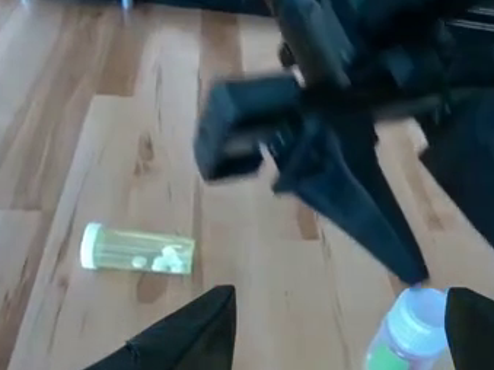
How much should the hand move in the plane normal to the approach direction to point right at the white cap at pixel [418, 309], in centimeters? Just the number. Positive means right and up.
(4.3, -5.8)
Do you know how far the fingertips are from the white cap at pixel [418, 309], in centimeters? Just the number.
12.6
